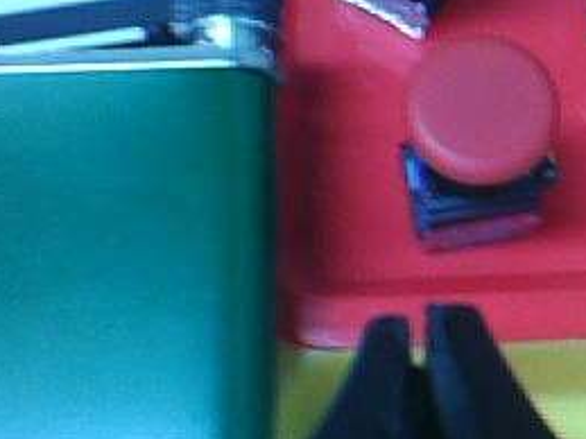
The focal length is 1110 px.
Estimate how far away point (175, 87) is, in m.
0.273
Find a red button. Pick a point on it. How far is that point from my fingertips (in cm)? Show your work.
Where the fingertips would meet: at (442, 402), depth ≈ 11.7 cm
Red button: at (483, 98), depth ≈ 26.6 cm
Forward = object depth − fingertip depth = 26.6 − 11.7 = 14.9 cm
Right of the fingertips ≈ 1.4 cm
Down from the fingertips ≈ -3.1 cm
Total distance = √(forward² + right² + down²) = √(14.9² + 1.4² + (-3.1)²) = 15.3 cm
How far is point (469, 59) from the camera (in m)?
0.269
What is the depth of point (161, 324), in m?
0.253
